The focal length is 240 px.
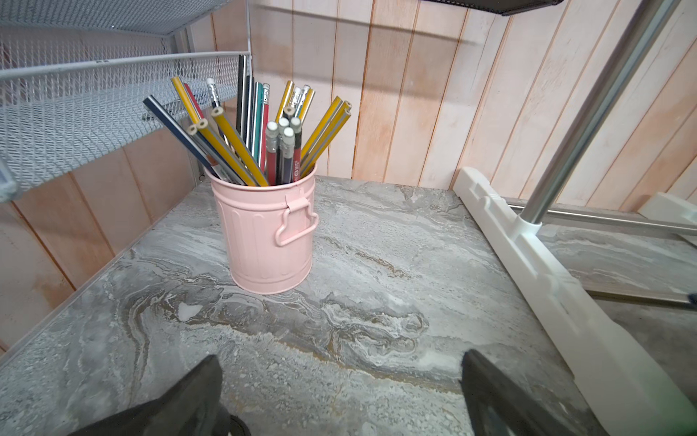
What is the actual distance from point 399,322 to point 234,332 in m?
0.150

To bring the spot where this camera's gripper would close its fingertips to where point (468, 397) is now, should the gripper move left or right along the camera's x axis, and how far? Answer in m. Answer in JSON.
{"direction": "right", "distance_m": 0.045}

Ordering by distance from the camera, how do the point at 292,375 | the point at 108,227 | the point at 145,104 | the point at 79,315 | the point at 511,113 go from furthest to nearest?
the point at 511,113 → the point at 108,227 → the point at 79,315 → the point at 292,375 → the point at 145,104

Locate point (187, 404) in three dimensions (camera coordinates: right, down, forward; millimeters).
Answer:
(-43, 47, 68)

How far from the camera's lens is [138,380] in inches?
6.98

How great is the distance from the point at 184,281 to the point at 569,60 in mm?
594

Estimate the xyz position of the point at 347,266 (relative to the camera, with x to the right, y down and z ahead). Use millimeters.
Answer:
(7, 48, 288)

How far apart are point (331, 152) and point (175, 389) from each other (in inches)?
16.72

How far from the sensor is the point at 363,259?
300mm

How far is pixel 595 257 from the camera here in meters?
0.345

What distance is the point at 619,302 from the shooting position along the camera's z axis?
27.9 cm

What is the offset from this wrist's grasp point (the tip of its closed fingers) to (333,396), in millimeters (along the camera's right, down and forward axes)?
(-7, 70, 87)

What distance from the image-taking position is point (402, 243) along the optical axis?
1.084 feet

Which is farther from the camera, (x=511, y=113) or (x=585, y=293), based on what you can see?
(x=511, y=113)

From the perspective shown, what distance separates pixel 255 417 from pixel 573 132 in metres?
0.362

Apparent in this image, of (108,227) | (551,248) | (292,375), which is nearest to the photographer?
(292,375)

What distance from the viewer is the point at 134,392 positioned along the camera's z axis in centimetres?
17.1

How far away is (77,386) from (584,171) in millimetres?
721

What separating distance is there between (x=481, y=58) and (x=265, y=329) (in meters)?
0.457

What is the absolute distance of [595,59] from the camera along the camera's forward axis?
1.207 ft

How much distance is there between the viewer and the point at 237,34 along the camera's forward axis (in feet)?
1.240

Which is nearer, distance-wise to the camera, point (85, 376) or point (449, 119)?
point (85, 376)

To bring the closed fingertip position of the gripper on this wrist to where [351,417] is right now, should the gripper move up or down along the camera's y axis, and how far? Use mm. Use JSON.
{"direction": "down", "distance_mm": 78}

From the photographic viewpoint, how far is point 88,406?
16.3 cm

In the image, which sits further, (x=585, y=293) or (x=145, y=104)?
(x=585, y=293)

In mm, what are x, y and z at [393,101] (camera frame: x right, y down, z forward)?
(86, -193, 411)

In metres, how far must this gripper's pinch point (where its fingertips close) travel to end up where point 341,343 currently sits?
0.128
